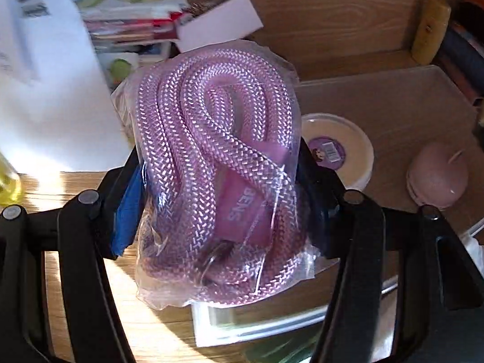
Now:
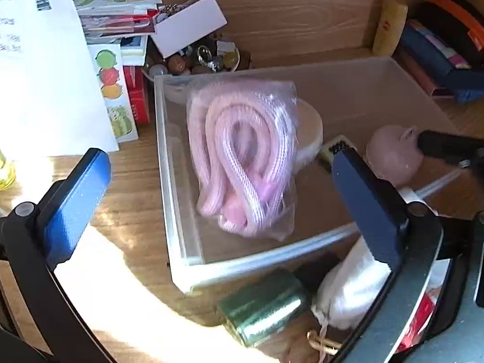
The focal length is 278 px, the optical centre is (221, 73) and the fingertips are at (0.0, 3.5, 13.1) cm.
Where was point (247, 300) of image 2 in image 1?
[279, 344]
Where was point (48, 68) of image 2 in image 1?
[51, 80]
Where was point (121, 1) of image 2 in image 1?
[137, 2]
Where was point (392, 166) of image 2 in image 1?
[436, 190]
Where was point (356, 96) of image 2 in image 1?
[400, 108]
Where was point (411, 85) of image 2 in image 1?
[456, 94]
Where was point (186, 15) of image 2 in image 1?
[214, 16]
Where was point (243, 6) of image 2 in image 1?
[279, 3]
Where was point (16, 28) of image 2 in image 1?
[2, 43]
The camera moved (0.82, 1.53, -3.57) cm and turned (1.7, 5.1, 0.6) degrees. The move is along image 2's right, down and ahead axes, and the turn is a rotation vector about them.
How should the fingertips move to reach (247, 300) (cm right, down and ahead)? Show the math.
Match in image 1: (279, 344)
Lens distortion: too large to triangulate
Depth by eye ≈ 12.5 cm
Right of the camera ≈ 1.6 cm
Down from the camera ≈ 13.7 cm
Offset = (right, down, depth) - fingertips = (1.6, 13.7, 12.5) - (0.0, 3.5, 13.1) = (1.6, 10.2, -0.6) cm
If I closed now, would that point be between the fingertips? no
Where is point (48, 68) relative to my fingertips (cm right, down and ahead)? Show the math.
Match in image 1: (51, 80)
Lens distortion: too large to triangulate
Depth by eye ≈ 18.6 cm
Right of the camera ≈ -13.5 cm
Down from the camera ≈ -0.4 cm
Offset = (right, down, depth) - fingertips = (-13.5, -0.4, 18.6) - (0.0, 3.5, 13.1) = (-13.5, -3.9, 5.5) cm
If I closed now, would that point be between the fingertips? no
